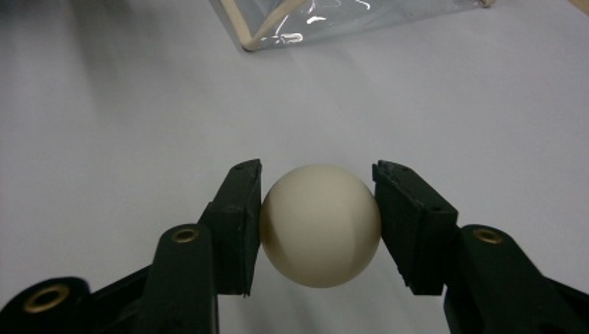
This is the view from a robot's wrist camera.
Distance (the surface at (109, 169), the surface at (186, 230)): 12.5 cm
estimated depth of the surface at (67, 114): 18.0 cm
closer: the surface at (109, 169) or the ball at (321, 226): the ball at (321, 226)
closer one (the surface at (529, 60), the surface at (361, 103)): the surface at (361, 103)
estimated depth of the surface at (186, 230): 6.8 cm
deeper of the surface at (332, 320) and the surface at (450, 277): the surface at (332, 320)
